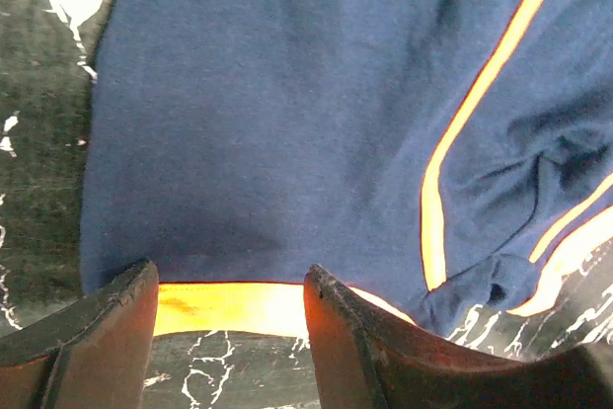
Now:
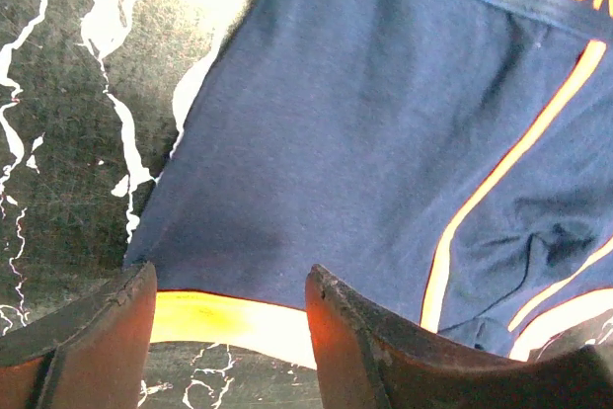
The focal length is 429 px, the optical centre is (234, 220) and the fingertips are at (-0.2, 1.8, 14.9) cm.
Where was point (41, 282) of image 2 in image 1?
[26, 274]
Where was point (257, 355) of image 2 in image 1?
[256, 340]
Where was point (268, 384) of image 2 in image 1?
[268, 370]
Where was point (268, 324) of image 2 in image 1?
[267, 305]
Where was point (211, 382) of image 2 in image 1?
[211, 371]
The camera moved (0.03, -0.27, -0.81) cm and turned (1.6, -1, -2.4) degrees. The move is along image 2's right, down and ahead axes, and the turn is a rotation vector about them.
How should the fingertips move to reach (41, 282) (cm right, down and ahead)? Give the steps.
Match in image 1: (26, 274)
Lens distortion: small
With the camera's turn undone = (26, 274) rotated by (-1.6, 1, 2.4) degrees = (32, 277)
Disparity in x = 32 - 41 = -9 px, too small to triangulate
Depth: about 14.5 cm
Right of the camera = (x - centre x) * depth / focal length = (41 - 234) * 14.5 / 429 = -6.5 cm
Down from the camera = (y - centre y) * depth / focal length = (282 - 220) * 14.5 / 429 = 2.1 cm
From the fingertips = (right, down, depth) - fingertips = (-6.5, 2.1, 14.5) - (-0.2, 1.8, 14.9) = (-6.3, 0.3, -0.4) cm
Is that point where the fingertips would close? no
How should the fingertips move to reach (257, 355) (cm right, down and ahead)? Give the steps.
Match in image 1: (256, 340)
Lens distortion: small
With the camera's turn undone = (256, 340) rotated by (-1.6, 1, 2.4) degrees = (258, 354)
Disparity in x = 258 - 257 = 1 px, too small to triangulate
Depth: about 20.1 cm
Right of the camera = (x - centre x) * depth / focal length = (257 - 234) * 20.1 / 429 = 1.1 cm
Down from the camera = (y - centre y) * depth / focal length = (355 - 220) * 20.1 / 429 = 6.3 cm
From the fingertips = (right, down, depth) - fingertips = (1.1, 6.3, 20.1) - (-0.2, 1.8, 14.9) = (1.3, 4.5, 5.2) cm
Is that point where the fingertips would close? no
